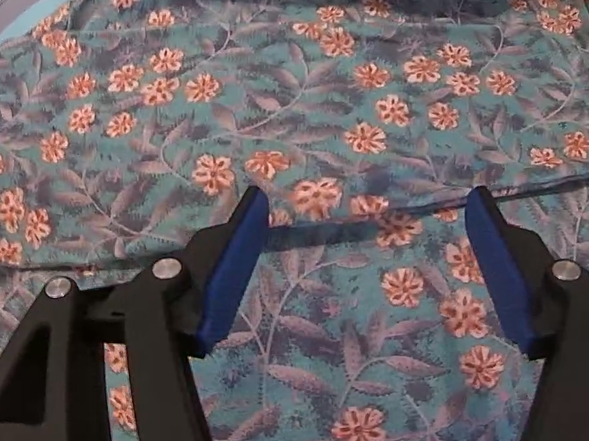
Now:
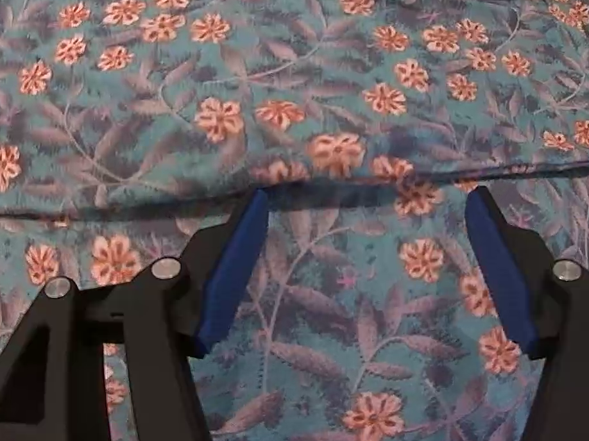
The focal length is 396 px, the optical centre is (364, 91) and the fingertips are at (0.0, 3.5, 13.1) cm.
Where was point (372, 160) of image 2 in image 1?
[349, 201]
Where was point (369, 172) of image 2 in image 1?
[347, 212]
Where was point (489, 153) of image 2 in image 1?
[470, 180]
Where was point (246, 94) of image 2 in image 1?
[237, 148]
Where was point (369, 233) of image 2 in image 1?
[353, 266]
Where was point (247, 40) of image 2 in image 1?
[236, 95]
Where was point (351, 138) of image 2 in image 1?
[329, 182]
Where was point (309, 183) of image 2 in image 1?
[294, 226]
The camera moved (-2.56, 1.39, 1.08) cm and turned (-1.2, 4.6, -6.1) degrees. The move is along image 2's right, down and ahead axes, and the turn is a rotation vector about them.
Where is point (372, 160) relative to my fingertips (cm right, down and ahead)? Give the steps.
In image 1: (349, 201)
Lens distortion: small
Corrected for the turn = (349, 201) rotated by (1.2, -4.6, 6.1) degrees = (306, 189)
Disparity in x = 306 - 372 = -66 px
Pixels from centre = 306 - 364 = -58 px
Depth = (focal length * move right - pixels from centre * move ahead) / disparity = (396 * (-2.56) - (-58) * 1.08) / (-66) = (-1013.76 - (-62.64)) / (-66) = -951.12 / (-66) = 14.4 cm
Right of the camera = (x - centre x) * depth / focal length = (372 - 364) * 14.4 / 396 = 0.3 cm
Down from the camera = (y - centre y) * depth / focal length = (160 - 91) * 14.4 / 396 = 2.5 cm
Offset = (right, down, depth) - fingertips = (0.3, 2.5, 14.4) - (0.0, 3.5, 13.1) = (0.3, -1.0, 1.3) cm
Between the fingers? maybe
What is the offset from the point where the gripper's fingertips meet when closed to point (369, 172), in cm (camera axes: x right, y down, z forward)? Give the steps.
In image 1: (347, 212)
Lens distortion: small
Corrected for the turn = (347, 212) rotated by (1.2, -4.6, 6.1) degrees = (303, 200)
Disparity in x = 303 - 369 = -66 px
Pixels from centre = 303 - 364 = -61 px
Depth = (focal length * move right - pixels from centre * move ahead) / disparity = (396 * (-2.56) - (-61) * 1.08) / (-66) = (-1013.76 - (-65.88)) / (-66) = -947.88 / (-66) = 14.4 cm
Right of the camera = (x - centre x) * depth / focal length = (369 - 364) * 14.4 / 396 = 0.2 cm
Down from the camera = (y - centre y) * depth / focal length = (172 - 91) * 14.4 / 396 = 2.9 cm
Offset = (right, down, depth) - fingertips = (0.2, 2.9, 14.4) - (0.0, 3.5, 13.1) = (0.2, -0.6, 1.3) cm
Between the fingers? maybe
